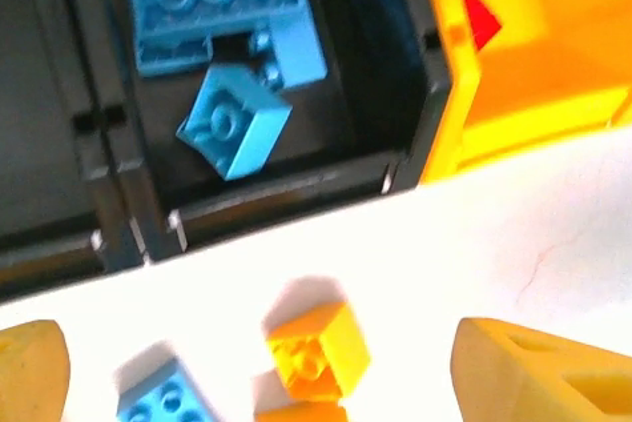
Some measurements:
Q: If the yellow brick near (319, 349) tows the blue lego near (162, 413) behind it, which way is the pair heading in the image, left or right?
A: right
Q: Someone faces the lens and wants the yellow brick near (319, 349). Starting from the blue lego near (162, 413), which way should they reach, their right or left?
A: left
